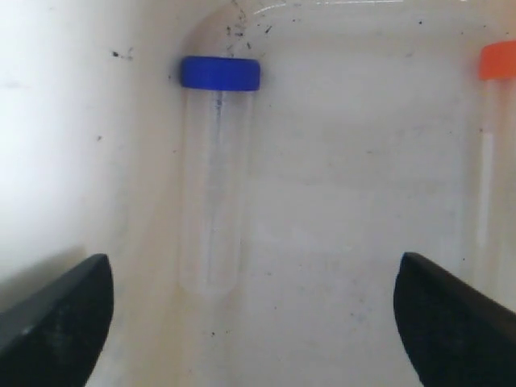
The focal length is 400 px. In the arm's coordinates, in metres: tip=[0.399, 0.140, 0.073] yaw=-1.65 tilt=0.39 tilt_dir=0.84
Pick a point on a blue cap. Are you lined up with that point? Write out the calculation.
Blue cap: at (205, 72)
Spot straight below the gripper: (302, 224)
Offset right in the image: about -0.040 m
Offset up in the image: about 0.069 m
Image right, in the arm's axes = (cos(yaw), sin(yaw)) = (cos(-1.65), sin(-1.65)) = (-0.079, -0.997)
Image up, in the arm's axes = (-sin(yaw), cos(yaw)) = (0.997, -0.079)
Move = offset right * image right + offset up * image up = -0.040 * (-0.079, -0.997) + 0.069 * (0.997, -0.079) = (0.072, 0.034) m
Target = tip + move = (0.399, 0.140) + (0.072, 0.034) = (0.471, 0.174) m
Distance to move = sqrt(0.072^2 + 0.034^2) = 0.080 m
Lined up (within 0.02 m)? 0.080 >= 0.02, so no
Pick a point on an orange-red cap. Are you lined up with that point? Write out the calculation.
Orange-red cap: at (498, 56)
Spot straight below the gripper: (302, 224)
Offset right in the image: about 0.074 m
Offset up in the image: about 0.076 m
Image right, in the arm's axes = (cos(yaw), sin(yaw)) = (cos(-1.65), sin(-1.65)) = (-0.079, -0.997)
Image up, in the arm's axes = (-sin(yaw), cos(yaw)) = (0.997, -0.079)
Move = offset right * image right + offset up * image up = 0.074 * (-0.079, -0.997) + 0.076 * (0.997, -0.079) = (0.070, -0.080) m
Target = tip + move = (0.399, 0.140) + (0.070, -0.080) = (0.469, 0.060) m
Distance to move = sqrt(0.070^2 + (-0.080)^2) = 0.106 m
Lined up (within 0.02 m)? 0.106 >= 0.02, so no
